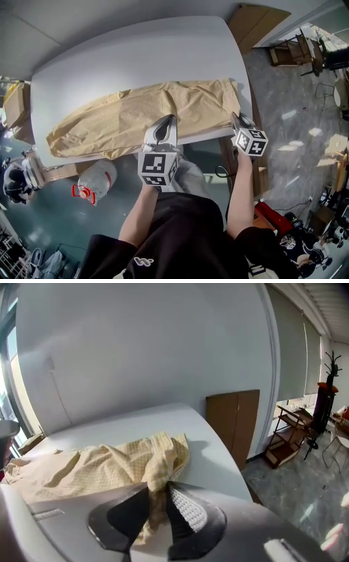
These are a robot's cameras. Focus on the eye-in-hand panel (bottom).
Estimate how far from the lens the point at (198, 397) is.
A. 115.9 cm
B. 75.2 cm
B
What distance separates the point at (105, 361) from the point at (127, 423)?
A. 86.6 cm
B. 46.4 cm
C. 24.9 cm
B
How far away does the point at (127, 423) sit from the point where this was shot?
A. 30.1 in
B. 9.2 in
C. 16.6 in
C
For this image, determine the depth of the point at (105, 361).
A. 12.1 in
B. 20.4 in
B
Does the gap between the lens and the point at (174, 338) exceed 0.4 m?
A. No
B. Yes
B
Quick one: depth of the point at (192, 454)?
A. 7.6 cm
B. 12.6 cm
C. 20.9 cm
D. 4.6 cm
C
